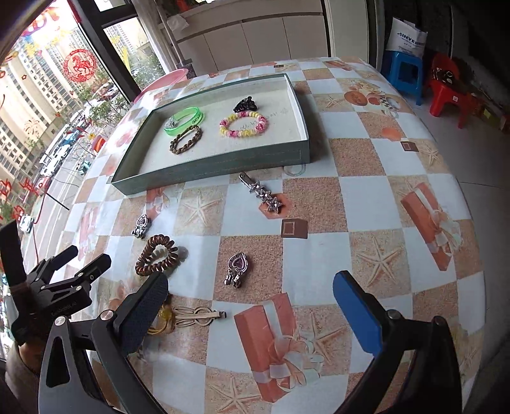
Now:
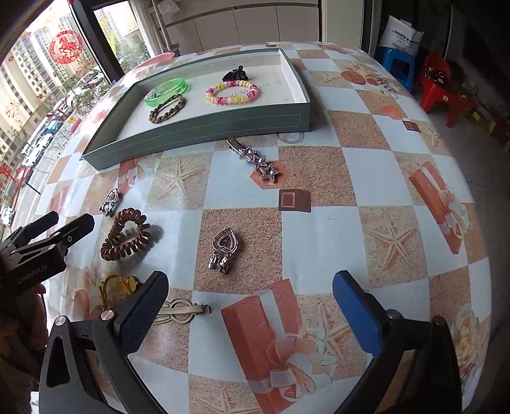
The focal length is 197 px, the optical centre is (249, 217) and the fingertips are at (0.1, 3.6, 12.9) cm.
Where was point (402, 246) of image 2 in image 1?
[387, 265]
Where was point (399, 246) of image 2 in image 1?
[384, 265]
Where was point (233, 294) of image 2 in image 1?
[243, 303]
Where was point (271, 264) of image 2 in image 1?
[273, 280]
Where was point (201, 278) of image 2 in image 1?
[219, 291]
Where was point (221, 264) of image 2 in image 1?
[235, 280]
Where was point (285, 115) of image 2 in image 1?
[287, 151]
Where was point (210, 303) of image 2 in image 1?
[225, 310]
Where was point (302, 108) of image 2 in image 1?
[301, 145]
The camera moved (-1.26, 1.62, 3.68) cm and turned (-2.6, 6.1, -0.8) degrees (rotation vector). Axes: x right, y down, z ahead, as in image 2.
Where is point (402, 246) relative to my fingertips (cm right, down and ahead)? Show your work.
Match in image 1: (387, 265)
Lens distortion: too large to triangulate
Depth ~ 12.1 cm
Right of the camera ~ 12.2 cm
Down from the camera ~ 2.3 cm
Offset = (right, down, depth) - fingertips = (12.2, 2.3, 12.1) - (0.1, 3.6, 12.9) = (12.1, -1.3, -0.8) cm
Would the fingertips close on that exact spot? no
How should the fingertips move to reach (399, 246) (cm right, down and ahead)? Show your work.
Match in image 1: (384, 265)
Lens distortion: too large to triangulate
Depth ~ 12.1 cm
Right of the camera ~ 11.9 cm
Down from the camera ~ 2.3 cm
Offset = (right, down, depth) - fingertips = (11.9, 2.3, 12.1) - (0.1, 3.6, 12.9) = (11.8, -1.3, -0.8) cm
Would the fingertips close on that exact spot? no
